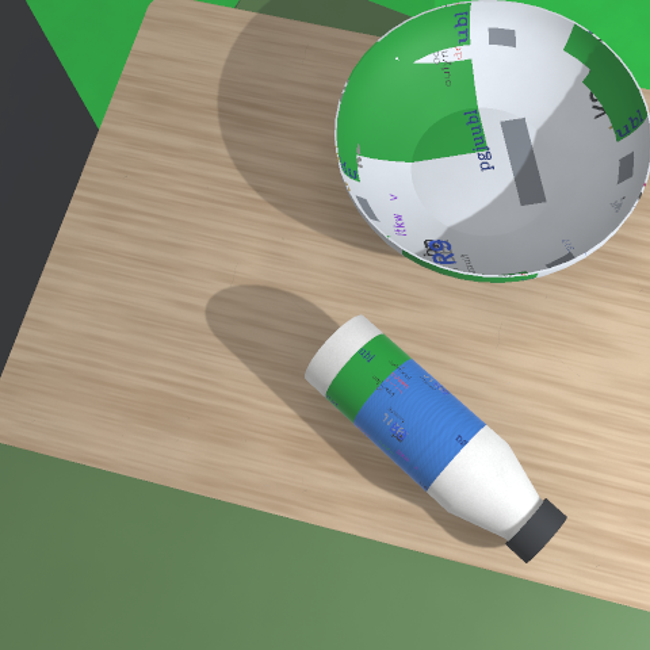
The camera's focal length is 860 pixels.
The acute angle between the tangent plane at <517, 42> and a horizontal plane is 48 deg.
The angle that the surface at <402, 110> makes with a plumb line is 60 deg.
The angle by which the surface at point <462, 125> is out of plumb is 90 deg.
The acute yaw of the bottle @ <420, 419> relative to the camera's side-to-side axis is 44 deg.
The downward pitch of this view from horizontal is 71 deg.
